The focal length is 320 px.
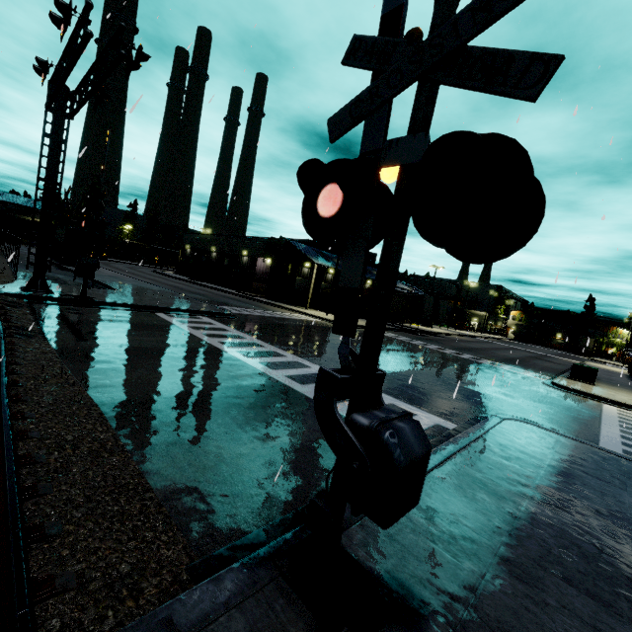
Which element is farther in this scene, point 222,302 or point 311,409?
point 222,302

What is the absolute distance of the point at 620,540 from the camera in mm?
4438

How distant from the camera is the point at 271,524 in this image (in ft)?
12.1

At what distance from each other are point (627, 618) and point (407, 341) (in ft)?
80.6

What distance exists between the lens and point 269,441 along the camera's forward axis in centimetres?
571

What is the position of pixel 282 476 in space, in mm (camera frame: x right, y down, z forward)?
(-501, 2428, 4781)

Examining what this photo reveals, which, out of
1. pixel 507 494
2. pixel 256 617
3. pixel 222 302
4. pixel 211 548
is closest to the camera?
pixel 256 617

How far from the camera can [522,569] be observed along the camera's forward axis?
354 centimetres

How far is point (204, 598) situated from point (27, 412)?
426 cm

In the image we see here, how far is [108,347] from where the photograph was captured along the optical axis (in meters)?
9.24

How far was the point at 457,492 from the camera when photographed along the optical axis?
4.83 metres

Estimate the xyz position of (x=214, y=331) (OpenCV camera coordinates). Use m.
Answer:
(-4.71, 0.71, 14.71)

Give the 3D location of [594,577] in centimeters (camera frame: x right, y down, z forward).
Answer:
(321, 301, 364)

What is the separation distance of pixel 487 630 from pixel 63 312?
1519cm

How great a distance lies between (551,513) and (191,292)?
103 feet

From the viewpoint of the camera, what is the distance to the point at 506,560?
3621 mm

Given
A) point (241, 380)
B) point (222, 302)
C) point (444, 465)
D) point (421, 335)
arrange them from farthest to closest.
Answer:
point (421, 335)
point (222, 302)
point (241, 380)
point (444, 465)

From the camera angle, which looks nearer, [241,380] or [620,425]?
[241,380]

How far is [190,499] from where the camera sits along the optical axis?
12.9 ft

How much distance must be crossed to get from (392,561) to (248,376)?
651 centimetres

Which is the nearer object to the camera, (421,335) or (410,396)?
(410,396)

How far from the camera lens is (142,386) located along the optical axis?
6.99 m

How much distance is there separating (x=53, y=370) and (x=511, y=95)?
344 inches
